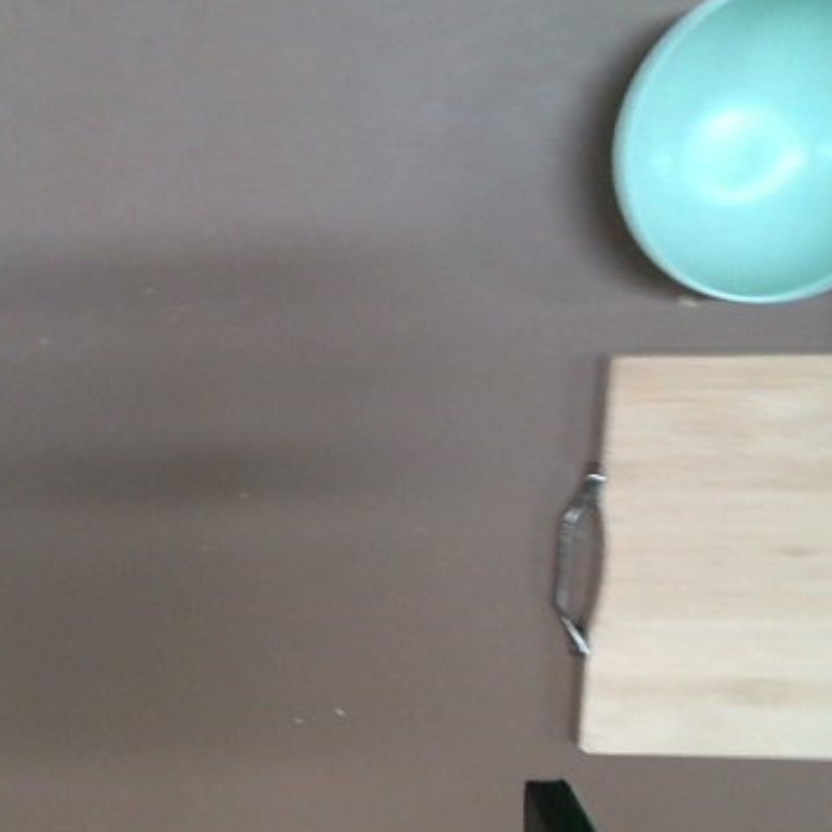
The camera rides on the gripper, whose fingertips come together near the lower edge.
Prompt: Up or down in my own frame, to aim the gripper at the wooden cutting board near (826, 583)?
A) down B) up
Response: A

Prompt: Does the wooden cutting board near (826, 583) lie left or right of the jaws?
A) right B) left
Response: A

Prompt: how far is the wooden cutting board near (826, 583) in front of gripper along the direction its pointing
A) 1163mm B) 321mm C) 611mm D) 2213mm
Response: B

